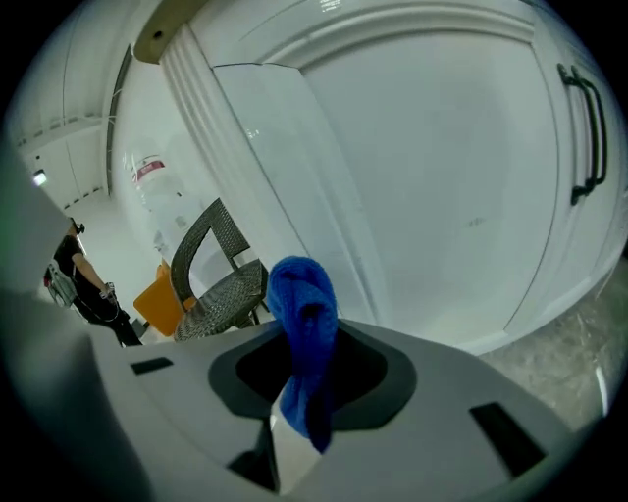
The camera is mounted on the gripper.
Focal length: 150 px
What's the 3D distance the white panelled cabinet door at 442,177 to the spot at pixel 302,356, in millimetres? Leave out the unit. 144
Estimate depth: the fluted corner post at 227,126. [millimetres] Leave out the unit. 80
